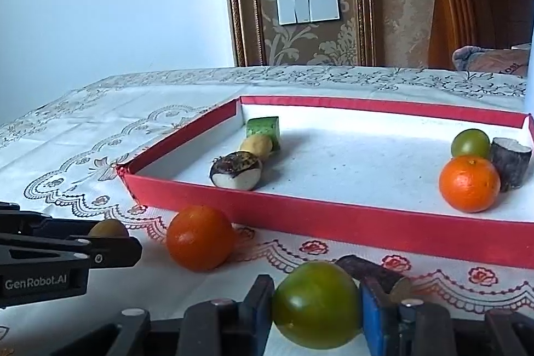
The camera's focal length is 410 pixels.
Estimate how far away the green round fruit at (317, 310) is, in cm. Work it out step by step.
Physical size ≈ 2.9 cm
Endpoints: (317, 260), (317, 349)
Size in pixels = 349 − 260 = 89 px
Distance from the camera = focal length × physical size ÷ size in pixels = 410 × 2.9 ÷ 89 = 13.4 cm
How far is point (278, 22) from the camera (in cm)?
102.4
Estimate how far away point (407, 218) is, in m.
0.226
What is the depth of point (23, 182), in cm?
38.5
